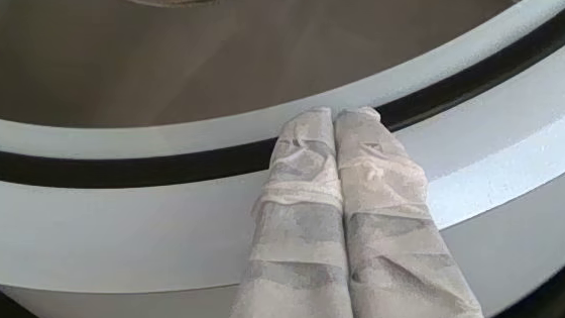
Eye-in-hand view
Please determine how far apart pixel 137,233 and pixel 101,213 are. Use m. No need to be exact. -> Approximately 0.01 m
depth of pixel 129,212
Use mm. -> Approximately 130 mm
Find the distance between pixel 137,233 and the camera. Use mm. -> Approximately 129 mm
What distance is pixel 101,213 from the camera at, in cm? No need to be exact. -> Approximately 13 cm
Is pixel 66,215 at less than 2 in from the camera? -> No
